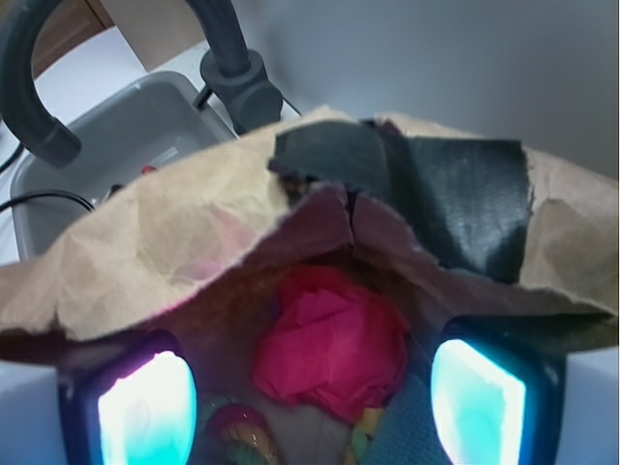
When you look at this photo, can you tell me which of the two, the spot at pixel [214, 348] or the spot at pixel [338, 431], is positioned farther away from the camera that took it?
The spot at pixel [214, 348]

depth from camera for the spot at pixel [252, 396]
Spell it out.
Fourteen centimetres

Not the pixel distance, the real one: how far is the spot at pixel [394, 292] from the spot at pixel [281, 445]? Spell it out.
Eight centimetres

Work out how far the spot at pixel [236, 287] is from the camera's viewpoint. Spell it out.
Sixteen centimetres

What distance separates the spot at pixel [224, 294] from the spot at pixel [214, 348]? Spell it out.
Three centimetres

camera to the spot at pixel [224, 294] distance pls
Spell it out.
Sixteen centimetres

